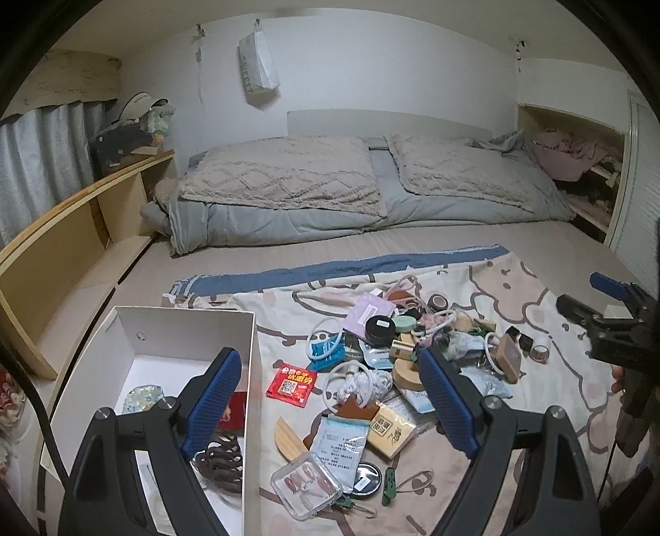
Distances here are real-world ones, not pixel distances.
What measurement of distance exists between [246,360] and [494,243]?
820 millimetres

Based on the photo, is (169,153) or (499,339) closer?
(499,339)

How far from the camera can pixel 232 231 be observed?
28.25 inches

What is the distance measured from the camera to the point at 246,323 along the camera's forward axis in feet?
1.161

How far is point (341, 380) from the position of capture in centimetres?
37.1

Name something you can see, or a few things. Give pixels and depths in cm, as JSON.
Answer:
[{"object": "white box", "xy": [124, 342], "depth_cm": 33.1}]

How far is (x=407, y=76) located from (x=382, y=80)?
13.9cm

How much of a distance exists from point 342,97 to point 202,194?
2.498 feet

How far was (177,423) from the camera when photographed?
66mm

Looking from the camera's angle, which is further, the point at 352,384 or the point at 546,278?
the point at 546,278

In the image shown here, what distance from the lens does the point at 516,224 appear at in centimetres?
84.7

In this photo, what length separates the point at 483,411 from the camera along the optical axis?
66 millimetres

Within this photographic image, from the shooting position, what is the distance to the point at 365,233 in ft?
2.672

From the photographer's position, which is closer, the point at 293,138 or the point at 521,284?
the point at 521,284

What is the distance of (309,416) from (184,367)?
0.750ft

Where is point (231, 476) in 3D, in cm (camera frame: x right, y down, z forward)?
(-10.5, 21.1, 20.2)

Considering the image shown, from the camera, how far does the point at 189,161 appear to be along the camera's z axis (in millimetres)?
953

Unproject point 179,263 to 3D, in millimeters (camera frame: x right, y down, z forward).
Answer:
(-446, -57, 670)
